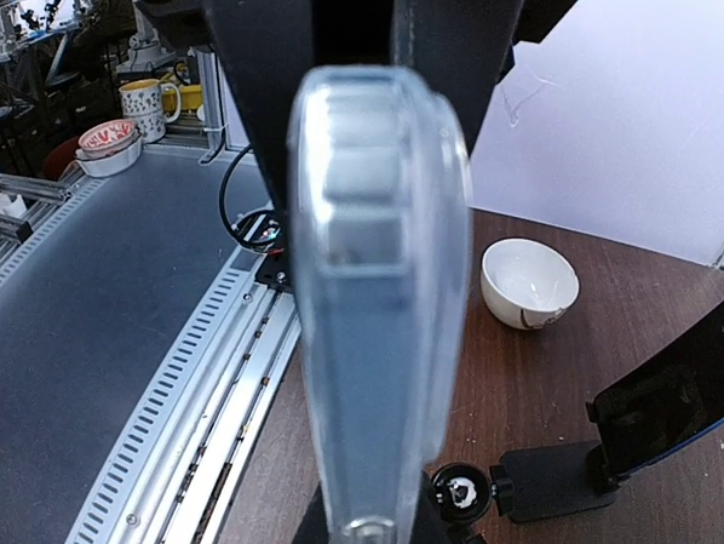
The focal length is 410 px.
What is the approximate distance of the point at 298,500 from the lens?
309 millimetres

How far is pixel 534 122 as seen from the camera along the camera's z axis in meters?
0.573

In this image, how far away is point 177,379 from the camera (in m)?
0.381

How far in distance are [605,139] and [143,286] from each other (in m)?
0.707

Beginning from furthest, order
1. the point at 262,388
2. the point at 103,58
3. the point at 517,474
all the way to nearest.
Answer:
the point at 103,58, the point at 262,388, the point at 517,474

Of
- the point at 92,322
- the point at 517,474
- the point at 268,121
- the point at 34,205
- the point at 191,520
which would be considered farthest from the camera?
the point at 34,205

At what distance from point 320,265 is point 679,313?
65.5cm

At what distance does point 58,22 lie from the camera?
2.051 metres

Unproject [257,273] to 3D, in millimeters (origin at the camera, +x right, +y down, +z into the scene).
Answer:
(-128, 2, 491)

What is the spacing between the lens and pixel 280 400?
1.241ft

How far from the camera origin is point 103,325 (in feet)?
1.371

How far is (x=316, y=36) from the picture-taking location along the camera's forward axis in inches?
2.17

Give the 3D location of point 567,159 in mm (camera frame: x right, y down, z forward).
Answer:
(333, -182, 594)

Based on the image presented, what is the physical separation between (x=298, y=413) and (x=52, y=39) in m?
3.363

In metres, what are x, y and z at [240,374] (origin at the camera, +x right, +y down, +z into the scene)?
(-0.123, 0.104, 0.395)

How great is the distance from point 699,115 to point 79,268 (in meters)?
0.968

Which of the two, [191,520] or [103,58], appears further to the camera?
[103,58]

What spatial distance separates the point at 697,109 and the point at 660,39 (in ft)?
0.444

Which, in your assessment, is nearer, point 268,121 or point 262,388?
point 268,121

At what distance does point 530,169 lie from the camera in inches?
24.51

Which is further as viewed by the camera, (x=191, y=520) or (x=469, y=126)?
(x=191, y=520)

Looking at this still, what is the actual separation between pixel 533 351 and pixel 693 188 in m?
0.469

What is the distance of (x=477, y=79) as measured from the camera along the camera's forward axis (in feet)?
0.187
